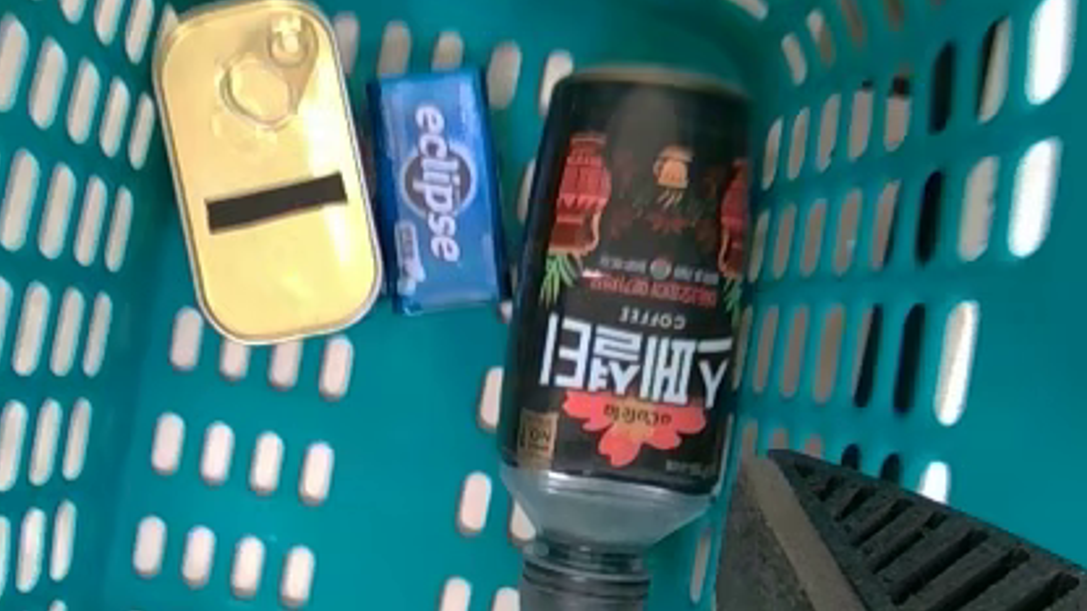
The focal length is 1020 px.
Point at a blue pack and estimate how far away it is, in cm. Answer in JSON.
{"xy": [442, 189], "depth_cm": 32.8}
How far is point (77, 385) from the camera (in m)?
0.318
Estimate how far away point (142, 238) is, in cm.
34.0
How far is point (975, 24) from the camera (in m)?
0.215
